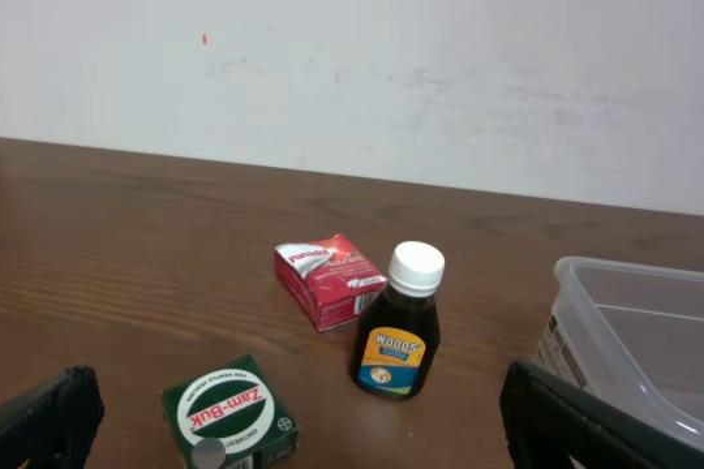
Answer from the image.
<question>By how much should the gripper move forward to bring its tips level with the container at (640, 336)?</question>
<answer>165mm</answer>
<question>fingers to the green box at (223, 408) how far</question>
<answer>170mm</answer>
<question>How far must you still advance to be level with the red-and-white packet at (333, 280)?</question>
<answer>222mm</answer>
<question>I need to center on the container at (640, 336). Shift left or right?</question>
<answer>Right</answer>
<question>distance left right from fingers to the red-and-white packet at (333, 280)?</question>
<answer>Right: 34mm</answer>
